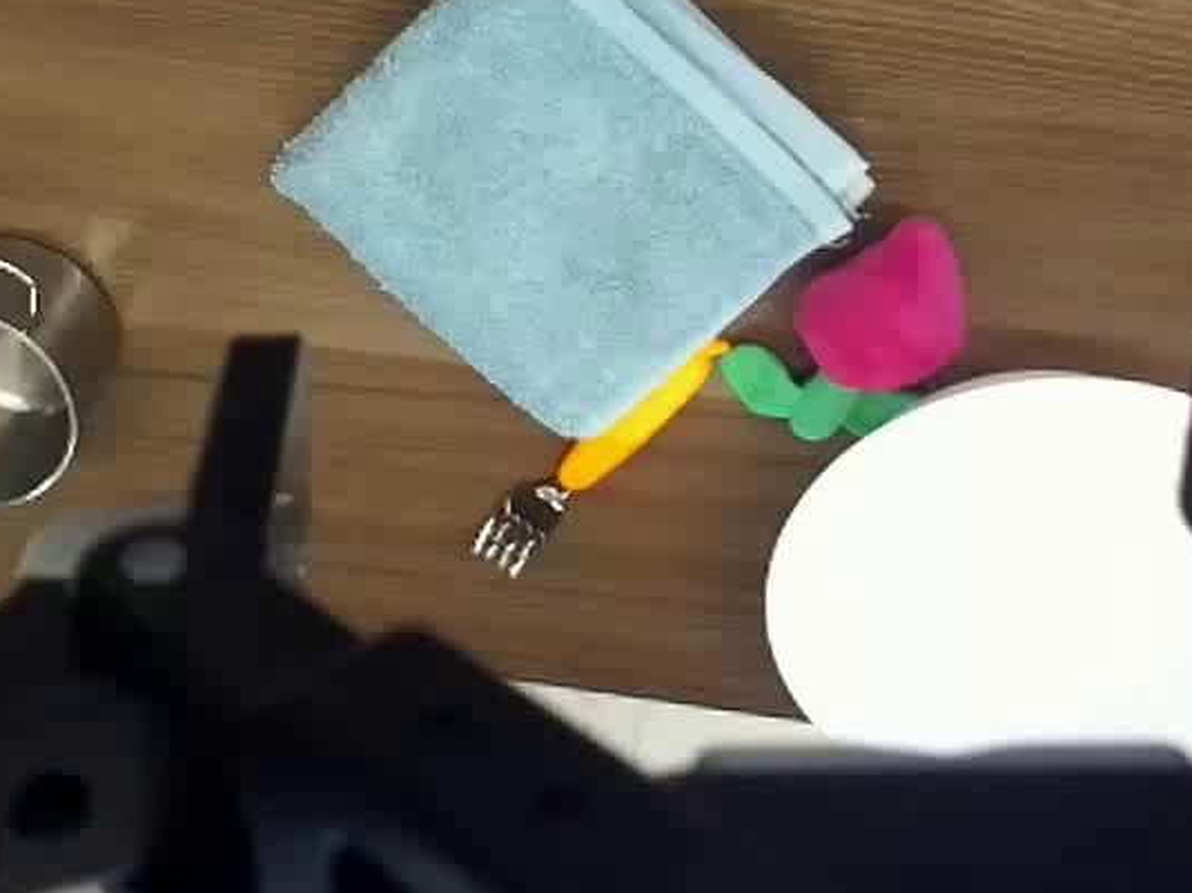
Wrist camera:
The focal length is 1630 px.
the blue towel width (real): 6.6 inches
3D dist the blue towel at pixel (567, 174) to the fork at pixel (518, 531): 7.4 inches
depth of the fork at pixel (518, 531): 28.5 inches
